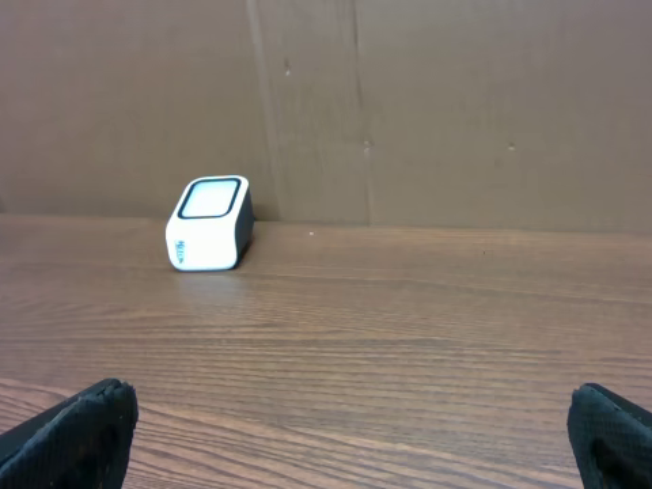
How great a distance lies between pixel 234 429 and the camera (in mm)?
333

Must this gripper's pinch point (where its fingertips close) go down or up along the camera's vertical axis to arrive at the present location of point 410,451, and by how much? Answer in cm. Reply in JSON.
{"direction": "down", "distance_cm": 10.6}

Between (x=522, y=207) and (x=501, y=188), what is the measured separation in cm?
3.8

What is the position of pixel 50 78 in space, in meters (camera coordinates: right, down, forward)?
(-0.450, -0.274, 0.754)

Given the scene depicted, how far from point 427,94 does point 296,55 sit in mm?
181

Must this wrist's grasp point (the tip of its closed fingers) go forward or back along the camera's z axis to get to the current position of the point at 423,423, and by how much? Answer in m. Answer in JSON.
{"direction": "forward", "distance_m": 0.221}

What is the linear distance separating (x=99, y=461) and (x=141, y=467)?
269mm

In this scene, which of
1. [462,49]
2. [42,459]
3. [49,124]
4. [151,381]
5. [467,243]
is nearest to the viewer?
[42,459]

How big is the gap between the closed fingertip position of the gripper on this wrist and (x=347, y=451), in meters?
0.24

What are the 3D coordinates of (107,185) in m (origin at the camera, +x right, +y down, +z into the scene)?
(-0.387, -0.106, 0.815)

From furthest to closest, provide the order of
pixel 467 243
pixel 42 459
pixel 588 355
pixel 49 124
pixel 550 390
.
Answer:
pixel 49 124, pixel 467 243, pixel 588 355, pixel 550 390, pixel 42 459

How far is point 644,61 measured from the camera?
1.491 feet

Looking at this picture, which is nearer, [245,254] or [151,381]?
[151,381]

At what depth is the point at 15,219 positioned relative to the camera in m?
0.86

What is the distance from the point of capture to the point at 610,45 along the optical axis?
45.9cm

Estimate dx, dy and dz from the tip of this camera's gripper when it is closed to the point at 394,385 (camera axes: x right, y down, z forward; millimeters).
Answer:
(49, 79, 259)

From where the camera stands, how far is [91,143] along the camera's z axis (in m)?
0.79

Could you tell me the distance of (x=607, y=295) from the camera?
42.6 centimetres

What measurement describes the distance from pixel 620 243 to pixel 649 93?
0.18 meters

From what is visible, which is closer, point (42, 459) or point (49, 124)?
point (42, 459)

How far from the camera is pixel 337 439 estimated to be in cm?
31.3

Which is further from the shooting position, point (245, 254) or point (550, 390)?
point (245, 254)

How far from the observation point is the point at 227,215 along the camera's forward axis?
56.4 centimetres

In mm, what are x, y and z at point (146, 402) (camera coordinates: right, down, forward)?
(-146, 129, 371)

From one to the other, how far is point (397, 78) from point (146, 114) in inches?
16.04

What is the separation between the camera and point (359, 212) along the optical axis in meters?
0.66

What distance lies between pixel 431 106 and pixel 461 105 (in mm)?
38
